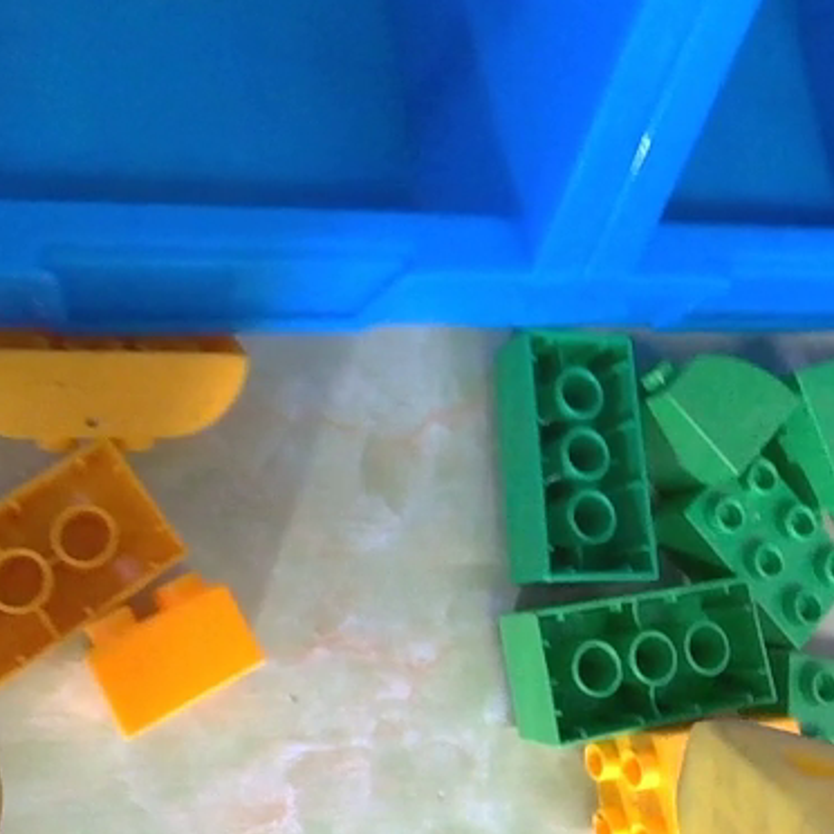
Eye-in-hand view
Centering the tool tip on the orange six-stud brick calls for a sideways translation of 6.8 cm to the left.
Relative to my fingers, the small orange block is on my left.
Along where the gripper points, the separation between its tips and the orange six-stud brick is 7.5 cm.
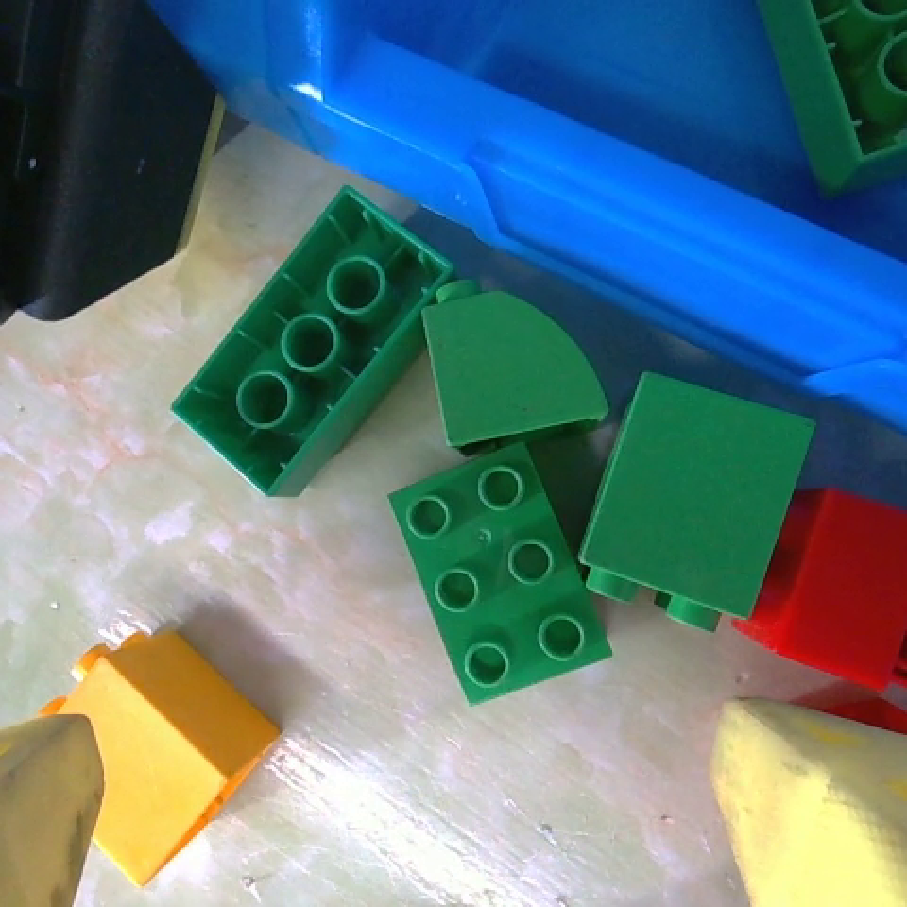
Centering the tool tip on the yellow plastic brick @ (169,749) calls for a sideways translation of 4.8 cm to the left.
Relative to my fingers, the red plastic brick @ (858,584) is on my right.
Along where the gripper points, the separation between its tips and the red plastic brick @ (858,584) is 3.8 cm.
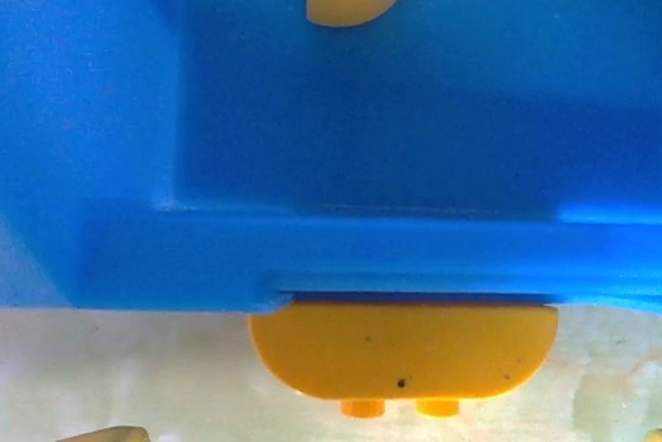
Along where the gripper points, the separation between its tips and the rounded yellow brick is 2.4 cm.
